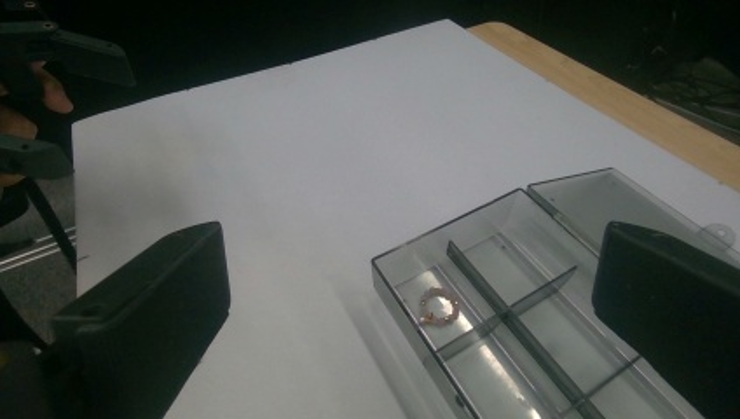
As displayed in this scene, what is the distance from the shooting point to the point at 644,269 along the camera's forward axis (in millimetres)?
77

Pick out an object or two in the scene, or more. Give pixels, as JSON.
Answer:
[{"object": "little reddish-brown ring", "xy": [440, 308]}]

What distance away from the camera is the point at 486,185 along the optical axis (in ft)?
1.101

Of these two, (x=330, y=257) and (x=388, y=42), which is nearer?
(x=330, y=257)

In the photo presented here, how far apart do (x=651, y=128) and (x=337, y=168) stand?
1.086 feet

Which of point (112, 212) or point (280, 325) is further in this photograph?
point (112, 212)

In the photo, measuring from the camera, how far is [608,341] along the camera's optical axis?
23.6 centimetres

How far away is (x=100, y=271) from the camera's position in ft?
0.931

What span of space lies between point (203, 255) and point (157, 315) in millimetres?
15

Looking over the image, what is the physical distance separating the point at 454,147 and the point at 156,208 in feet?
0.911

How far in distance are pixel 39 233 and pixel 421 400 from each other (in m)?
1.456

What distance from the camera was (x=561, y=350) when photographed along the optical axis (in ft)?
0.765

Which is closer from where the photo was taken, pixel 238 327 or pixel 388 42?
pixel 238 327

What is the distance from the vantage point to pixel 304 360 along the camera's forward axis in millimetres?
238

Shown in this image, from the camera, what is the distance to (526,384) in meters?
0.221

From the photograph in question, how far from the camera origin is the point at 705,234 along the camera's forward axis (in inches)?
11.26

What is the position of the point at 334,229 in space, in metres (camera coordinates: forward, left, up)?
(0.307, 0.028, -0.016)

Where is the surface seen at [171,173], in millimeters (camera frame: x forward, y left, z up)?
(354, 185, 33)
